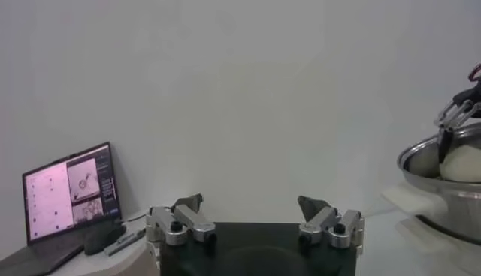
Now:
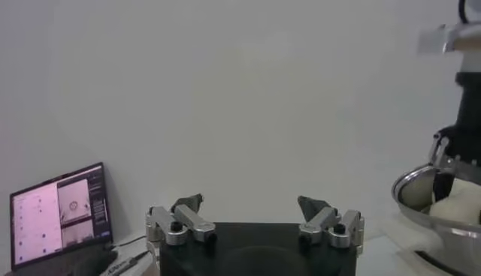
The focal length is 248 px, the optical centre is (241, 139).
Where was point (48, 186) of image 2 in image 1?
[58, 166]
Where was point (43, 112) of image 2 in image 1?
[49, 93]
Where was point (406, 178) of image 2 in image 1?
[413, 149]
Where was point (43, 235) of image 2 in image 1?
[56, 213]
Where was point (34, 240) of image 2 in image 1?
[47, 217]
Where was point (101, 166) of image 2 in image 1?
[108, 146]
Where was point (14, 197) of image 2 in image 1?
[26, 177]
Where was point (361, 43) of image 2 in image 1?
[370, 14]
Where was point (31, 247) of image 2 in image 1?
[44, 223]
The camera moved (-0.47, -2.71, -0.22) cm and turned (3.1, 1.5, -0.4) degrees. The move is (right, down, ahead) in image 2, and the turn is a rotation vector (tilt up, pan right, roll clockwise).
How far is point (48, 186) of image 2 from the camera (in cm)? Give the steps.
Match in image 1: (58, 166)
Lens distortion: small
Without the rotation = (58, 166) rotated by (-3.1, -1.5, 0.4) degrees = (46, 179)
Parallax in y = 179 - 186 = -7 px, too small to triangulate
Depth by eye ~ 85.9 cm
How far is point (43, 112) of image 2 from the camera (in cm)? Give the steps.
Match in image 1: (49, 93)
Lens distortion: small
Without the rotation = (49, 93) rotated by (-3.1, -1.5, 0.4) degrees = (40, 105)
Parallax in y = 105 - 112 = -7 px, too small to triangulate
Depth by eye ~ 87.5 cm
